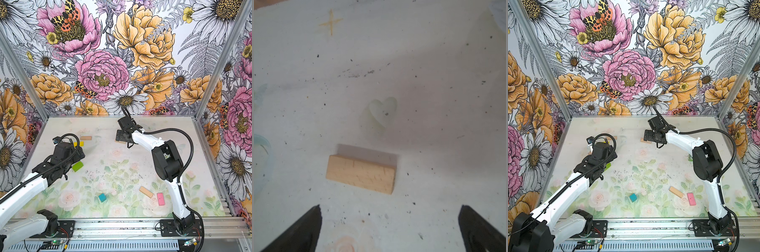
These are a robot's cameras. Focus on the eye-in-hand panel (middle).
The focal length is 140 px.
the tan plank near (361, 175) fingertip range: 6.2 cm
